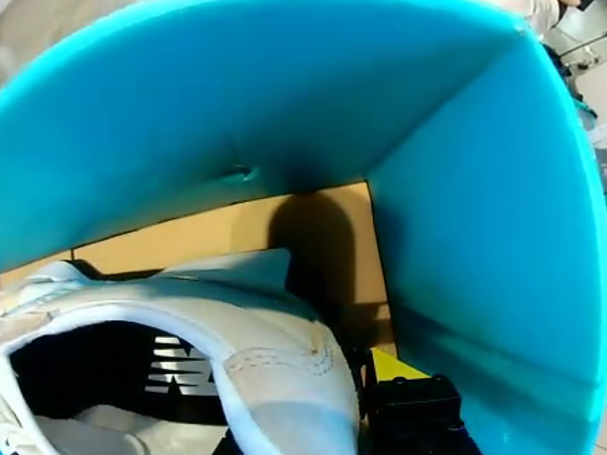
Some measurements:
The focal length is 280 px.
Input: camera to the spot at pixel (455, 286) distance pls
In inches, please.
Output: Roughly 3.5 in.
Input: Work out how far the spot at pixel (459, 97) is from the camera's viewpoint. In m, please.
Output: Somewhere near 0.068 m.
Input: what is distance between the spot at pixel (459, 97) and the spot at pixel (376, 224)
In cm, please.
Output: Just about 10.3 cm.
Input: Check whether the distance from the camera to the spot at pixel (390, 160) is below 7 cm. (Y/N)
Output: N
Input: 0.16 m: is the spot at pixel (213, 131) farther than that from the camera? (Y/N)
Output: N
